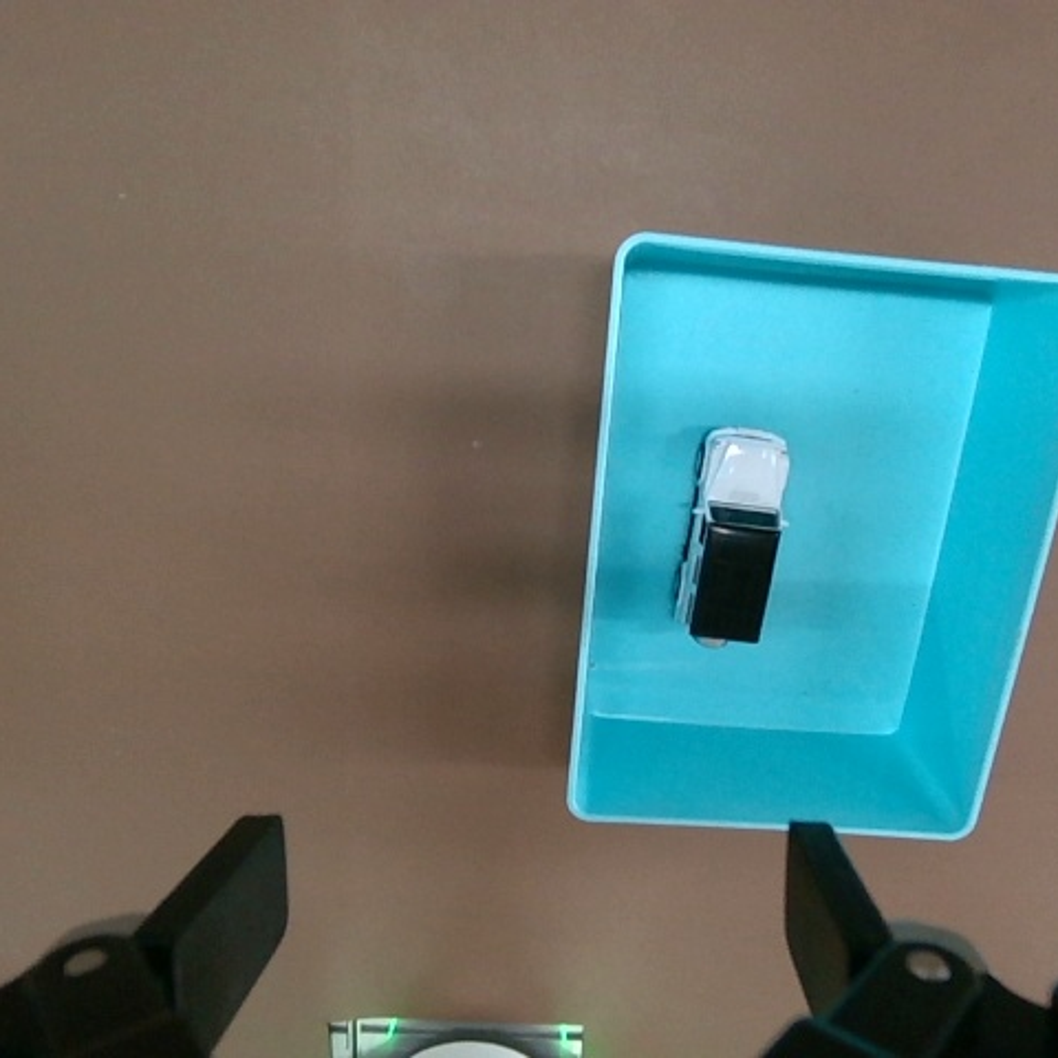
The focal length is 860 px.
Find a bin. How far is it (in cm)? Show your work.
Pixel: (1039, 532)
Opposite edges: (591, 524), (1043, 569)
Apparent size = √((1043 − 591)² + (569 − 524)²) = 454 px
True size ≈ 25.7 cm
Depth = focal length × true size / apparent size = 860 × 25.7 / 454 = 48.7 cm
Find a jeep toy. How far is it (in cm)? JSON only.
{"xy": [741, 536], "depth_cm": 47.3}
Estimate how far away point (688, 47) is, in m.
0.46
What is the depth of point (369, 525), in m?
0.53
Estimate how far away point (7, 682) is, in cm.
56.0
